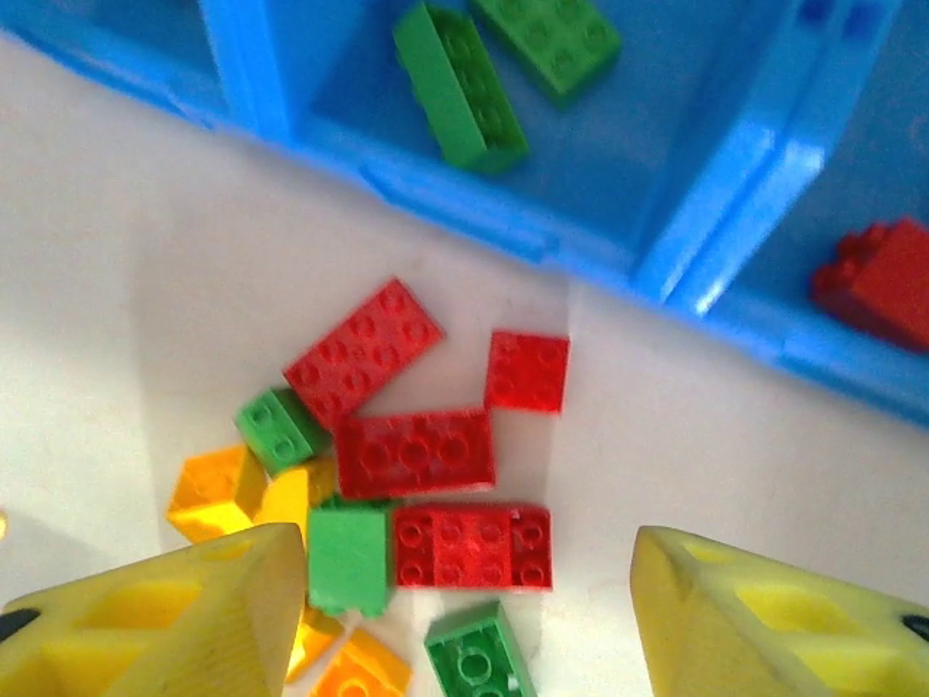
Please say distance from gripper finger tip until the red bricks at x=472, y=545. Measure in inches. about 5.5 in
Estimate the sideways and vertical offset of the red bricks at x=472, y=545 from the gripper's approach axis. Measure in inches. right 0.1 in, then down 3.9 in
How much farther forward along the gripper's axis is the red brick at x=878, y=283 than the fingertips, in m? about 0.119 m
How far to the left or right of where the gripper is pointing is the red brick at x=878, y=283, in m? right 0.143 m
